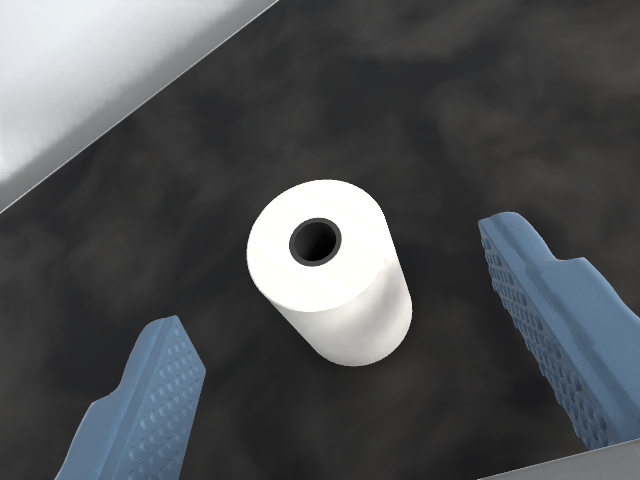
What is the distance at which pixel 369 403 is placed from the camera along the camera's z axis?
7.57 inches

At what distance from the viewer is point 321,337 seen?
171 millimetres

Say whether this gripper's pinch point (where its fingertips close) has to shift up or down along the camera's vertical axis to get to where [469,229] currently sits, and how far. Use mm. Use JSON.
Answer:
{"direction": "up", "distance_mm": 19}

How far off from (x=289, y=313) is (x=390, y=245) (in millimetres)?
33

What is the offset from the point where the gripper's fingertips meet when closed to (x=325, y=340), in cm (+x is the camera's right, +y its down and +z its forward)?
(-0.2, 1.4, 2.0)

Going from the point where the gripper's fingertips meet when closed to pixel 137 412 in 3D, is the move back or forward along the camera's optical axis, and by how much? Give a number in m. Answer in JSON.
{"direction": "back", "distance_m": 0.033}

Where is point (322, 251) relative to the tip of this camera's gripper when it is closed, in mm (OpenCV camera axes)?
(-3, -12, 23)

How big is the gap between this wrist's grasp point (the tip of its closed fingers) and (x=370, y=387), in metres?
0.06

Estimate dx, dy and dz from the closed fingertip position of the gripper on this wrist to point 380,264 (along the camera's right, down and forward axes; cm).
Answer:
(1.2, -0.9, -0.3)

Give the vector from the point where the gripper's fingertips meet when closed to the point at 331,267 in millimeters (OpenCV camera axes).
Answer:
(-1, -8, 0)

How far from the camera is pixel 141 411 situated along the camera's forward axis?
0.399ft

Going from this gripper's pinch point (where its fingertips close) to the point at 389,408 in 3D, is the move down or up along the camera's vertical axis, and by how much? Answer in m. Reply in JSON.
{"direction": "down", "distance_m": 0.039}

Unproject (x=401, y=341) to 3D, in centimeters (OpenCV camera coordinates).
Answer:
(2.8, 3.5, 19.8)

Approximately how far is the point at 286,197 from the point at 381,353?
0.209ft

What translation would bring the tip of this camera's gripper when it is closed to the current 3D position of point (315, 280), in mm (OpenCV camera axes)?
(-5, -5, 0)

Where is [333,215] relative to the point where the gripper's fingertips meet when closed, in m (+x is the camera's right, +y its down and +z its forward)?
(0.000, -0.022, 0.007)

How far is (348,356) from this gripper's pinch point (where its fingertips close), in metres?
0.04

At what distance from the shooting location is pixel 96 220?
0.26 m

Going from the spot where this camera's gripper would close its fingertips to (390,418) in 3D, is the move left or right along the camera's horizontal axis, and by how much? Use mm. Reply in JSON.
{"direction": "right", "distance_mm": 19}

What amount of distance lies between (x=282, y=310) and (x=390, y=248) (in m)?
0.03
